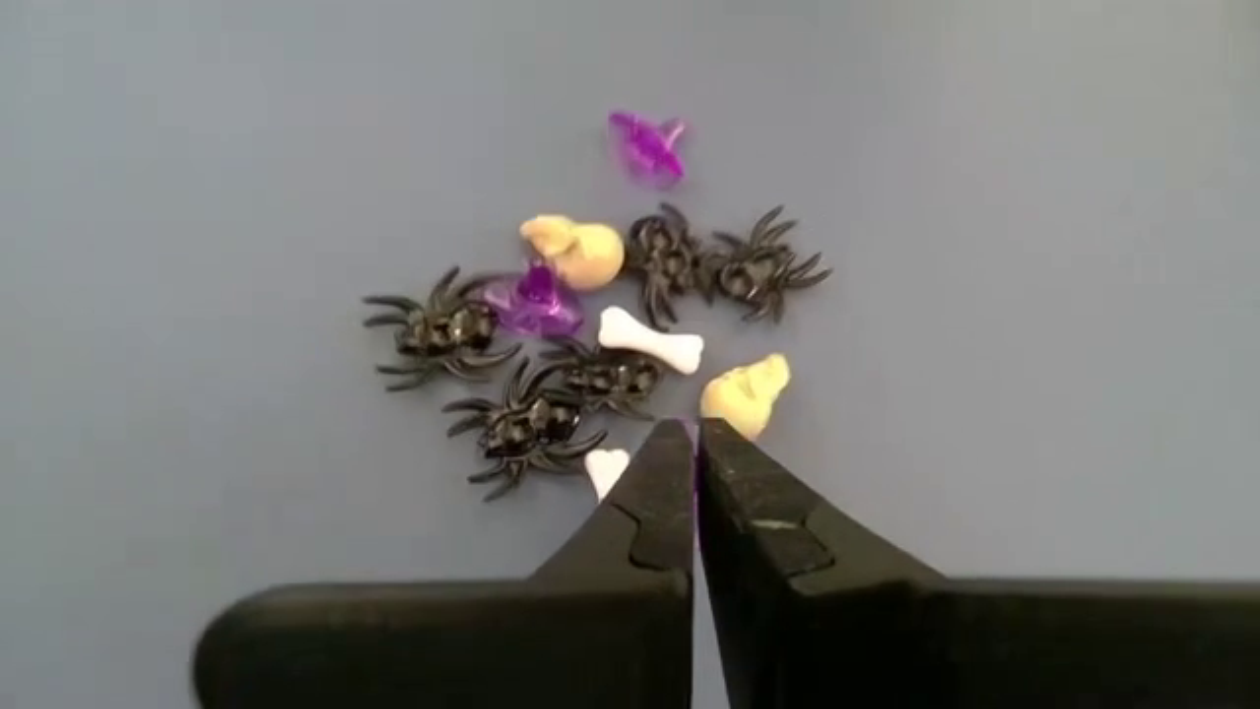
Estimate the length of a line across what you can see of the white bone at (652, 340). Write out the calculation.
True span ~ 2.5 cm
Edges: (600, 322), (700, 357)
Apparent span = sqrt((700 - 600)**2 + (357 - 322)**2) = 106 px
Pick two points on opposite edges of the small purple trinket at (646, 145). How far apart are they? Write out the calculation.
True span ~ 1.5 cm
Edges: (646, 121), (646, 182)
Apparent span = 182 - 121 = 61 px
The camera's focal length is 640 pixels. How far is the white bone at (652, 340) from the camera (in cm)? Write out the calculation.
Distance from the camera = focal length * true span / apparent span = 640 * 2.5 / 106 = 15.1 cm
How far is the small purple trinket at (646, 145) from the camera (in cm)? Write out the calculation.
Distance from the camera = focal length * true span / apparent span = 640 * 1.5 / 61 = 15.7 cm
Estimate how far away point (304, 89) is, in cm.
15.7
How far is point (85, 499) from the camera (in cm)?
11.9
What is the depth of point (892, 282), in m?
0.17
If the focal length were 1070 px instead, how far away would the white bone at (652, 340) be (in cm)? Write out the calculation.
Distance from the camera = focal length * true span / apparent span = 1070 * 2.5 / 106 = 25.2 cm
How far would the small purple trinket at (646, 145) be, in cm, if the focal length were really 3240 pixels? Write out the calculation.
Distance from the camera = focal length * true span / apparent span = 3240 * 1.5 / 61 = 79.7 cm
